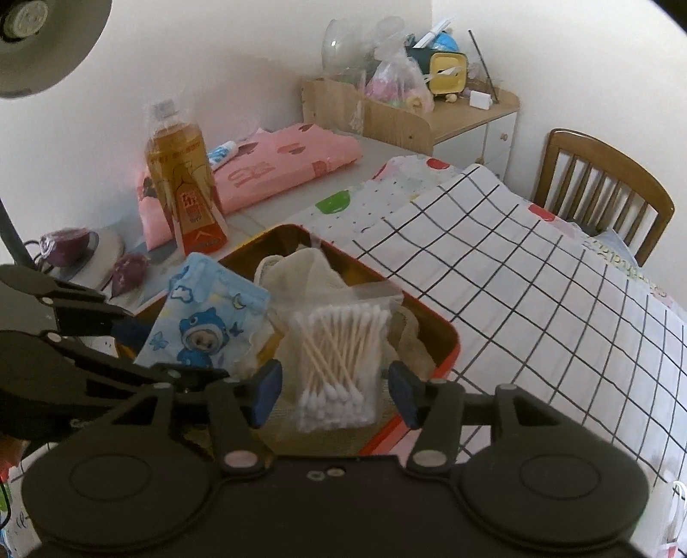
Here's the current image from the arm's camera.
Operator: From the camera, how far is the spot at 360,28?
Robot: About 0.518m.
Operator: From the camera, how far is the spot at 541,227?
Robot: About 0.364m.
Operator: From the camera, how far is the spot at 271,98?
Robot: About 0.616m.
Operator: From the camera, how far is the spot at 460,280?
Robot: About 0.309m.
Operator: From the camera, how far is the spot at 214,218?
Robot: About 0.334m.
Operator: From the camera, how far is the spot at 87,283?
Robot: About 0.318m.
